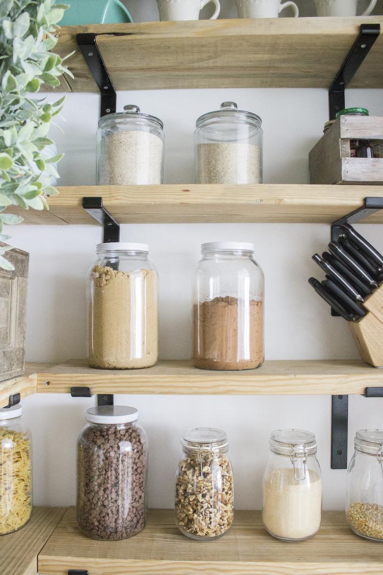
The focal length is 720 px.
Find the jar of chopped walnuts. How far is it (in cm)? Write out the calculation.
Position in the image: (204, 484)
Edges: (204, 538), (205, 427)
Apparent size = sqrt((205 - 204)**2 + (538 - 427)**2) = 111 px
Physical size ~ 23.1 cm
Distance = focal length * physical size / apparent size = 720 * 23.1 / 111 = 149.8 cm
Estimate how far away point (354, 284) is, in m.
1.540
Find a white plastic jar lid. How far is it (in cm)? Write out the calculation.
Position in the image: (227, 246)
Edges: (201, 246), (253, 246)
Apparent size = 253 - 201 = 52 px
Physical size ~ 11.0 cm
Distance = focal length * physical size / apparent size = 720 * 11.0 / 52 = 152.3 cm
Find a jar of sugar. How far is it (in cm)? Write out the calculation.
Position in the image: (291, 486)
Edges: (291, 540), (292, 429)
Apparent size = sqrt((292 - 291)**2 + (540 - 429)**2) = 111 px
Physical size ~ 23.2 cm
Distance = focal length * physical size / apparent size = 720 * 23.2 / 111 = 150.5 cm
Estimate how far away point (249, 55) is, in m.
1.571
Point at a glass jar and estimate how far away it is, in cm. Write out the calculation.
Position in the image: (112, 474)
Edges: (109, 540), (113, 405)
Apparent size = sqrt((113 - 109)**2 + (540 - 405)**2) = 135 px
Physical size ~ 28.0 cm
Distance = focal length * physical size / apparent size = 720 * 28.0 / 135 = 149.3 cm
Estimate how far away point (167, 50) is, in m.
1.551
